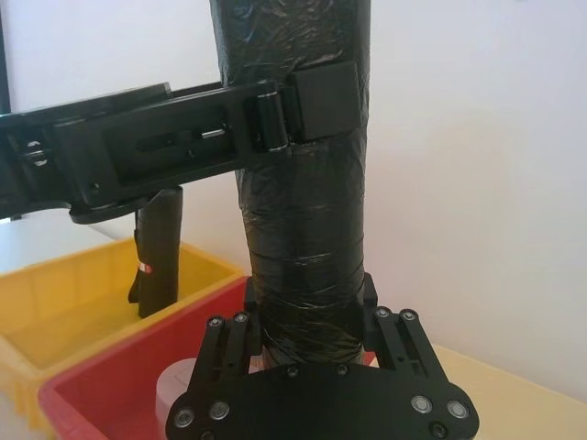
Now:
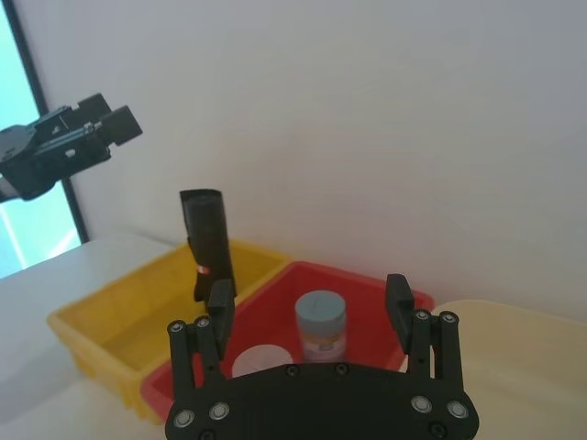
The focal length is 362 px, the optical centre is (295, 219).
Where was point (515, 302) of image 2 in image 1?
[461, 352]
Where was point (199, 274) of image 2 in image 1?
[139, 272]
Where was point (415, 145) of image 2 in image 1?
[390, 177]
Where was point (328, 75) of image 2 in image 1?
hidden
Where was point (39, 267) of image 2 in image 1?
out of view
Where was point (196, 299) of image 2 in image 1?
[130, 300]
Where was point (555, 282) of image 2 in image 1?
[502, 336]
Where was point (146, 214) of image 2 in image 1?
hidden
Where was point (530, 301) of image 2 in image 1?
[476, 352]
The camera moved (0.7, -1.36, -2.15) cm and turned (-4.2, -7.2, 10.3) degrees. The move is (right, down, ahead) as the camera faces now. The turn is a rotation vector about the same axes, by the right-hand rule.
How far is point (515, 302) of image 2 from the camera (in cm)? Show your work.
Same point in image 1: (461, 352)
Lens distortion: small
Without the rotation = (461, 352) rotated by (4.2, 7.2, -10.3) degrees = (536, 294)
Shift in x = 536 - 515 = 21 px
Pixels from centre = 536 - 295 = 241 px
Depth = (focal length * move right - pixels from centre * move ahead) / shift = (362 * 0.7 - 241 * (-2.15)) / 21 = (253.4 - (-518.15)) / 21 = 771.55 / 21 = 36.7 cm
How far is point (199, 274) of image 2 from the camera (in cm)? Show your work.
Same point in image 1: (139, 272)
Lens distortion: small
Without the rotation = (139, 272) rotated by (4.2, 7.2, -10.3) degrees = (200, 265)
Shift in y = 265 - 274 = -9 px, too small to triangulate
Estimated depth: about 45.4 cm
